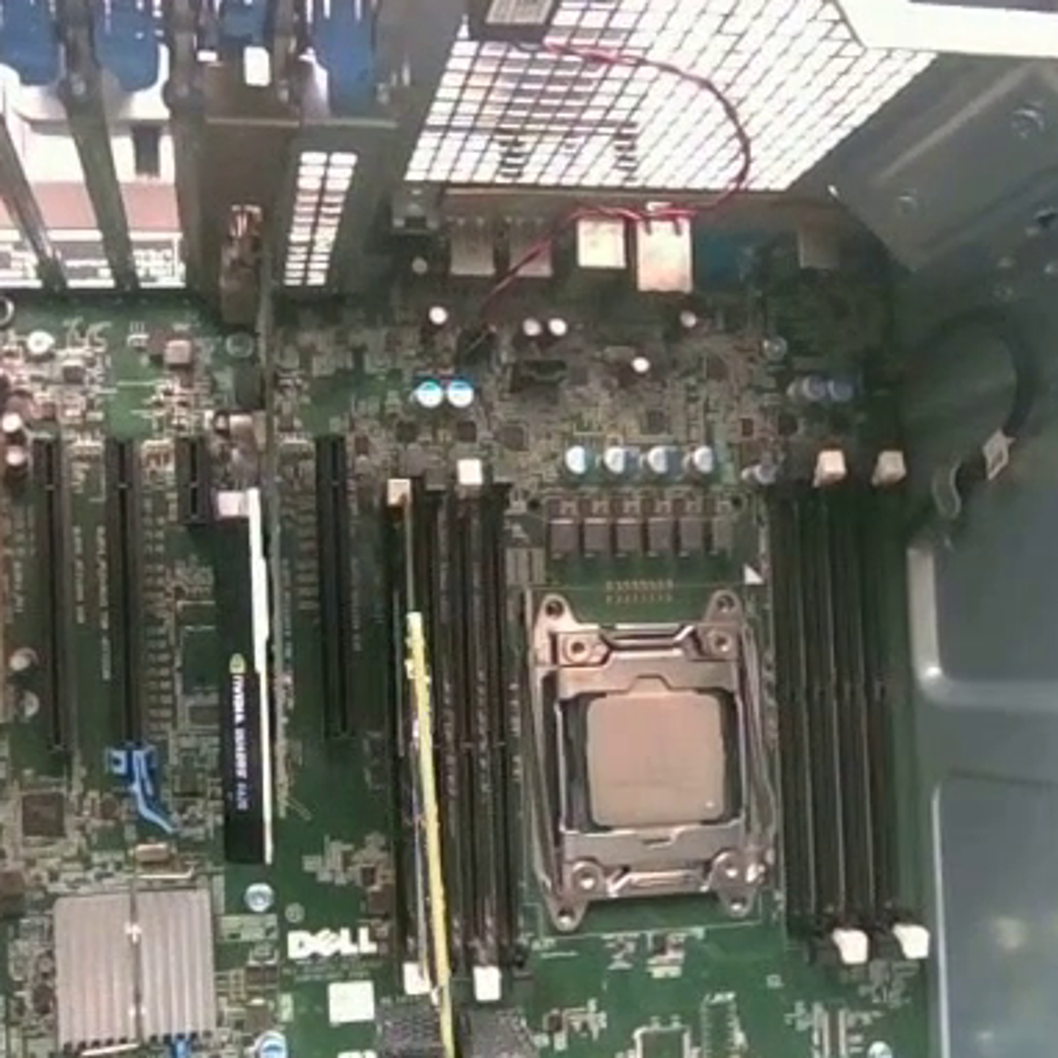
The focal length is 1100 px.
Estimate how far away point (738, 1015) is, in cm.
34.4
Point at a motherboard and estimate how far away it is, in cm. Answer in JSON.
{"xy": [380, 657], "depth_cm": 33.2}
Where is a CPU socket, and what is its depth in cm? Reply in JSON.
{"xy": [646, 787], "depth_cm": 33.4}
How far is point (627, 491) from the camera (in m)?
0.344
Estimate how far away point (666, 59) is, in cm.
23.7
